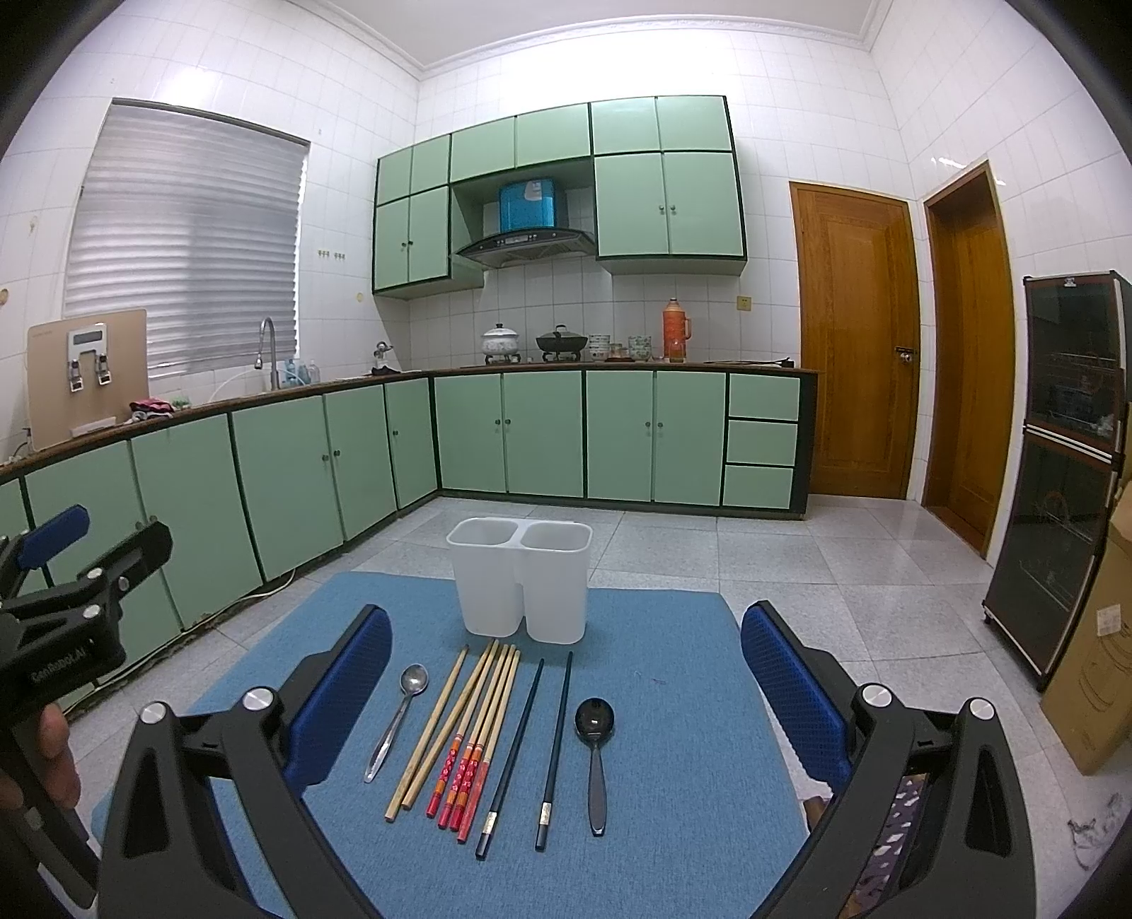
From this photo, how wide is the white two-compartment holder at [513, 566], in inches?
approximately 6 in
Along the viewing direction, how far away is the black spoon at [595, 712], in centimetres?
approximately 34 cm
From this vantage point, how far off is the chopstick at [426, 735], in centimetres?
approximately 32 cm
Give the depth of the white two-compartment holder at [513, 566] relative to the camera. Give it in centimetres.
approximately 44 cm
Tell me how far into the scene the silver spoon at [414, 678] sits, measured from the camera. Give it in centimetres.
approximately 40 cm
